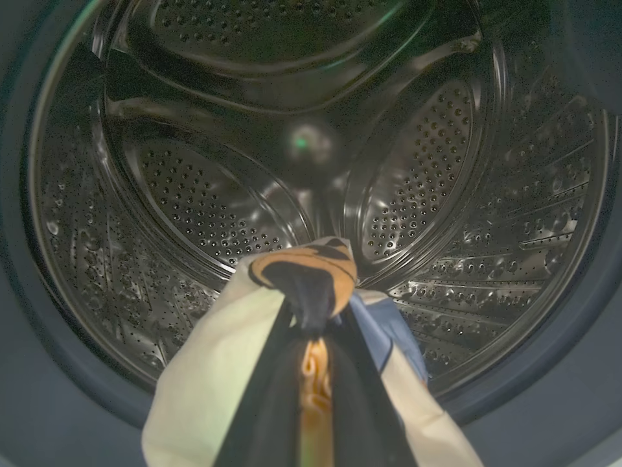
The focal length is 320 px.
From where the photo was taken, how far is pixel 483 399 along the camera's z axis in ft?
0.661

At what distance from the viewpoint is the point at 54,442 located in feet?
0.489

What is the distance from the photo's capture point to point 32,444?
13.9 cm

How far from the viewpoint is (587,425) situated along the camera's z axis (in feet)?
0.476

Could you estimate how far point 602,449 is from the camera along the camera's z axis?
0.451ft

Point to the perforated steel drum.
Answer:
(324, 163)

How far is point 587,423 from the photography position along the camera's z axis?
145mm
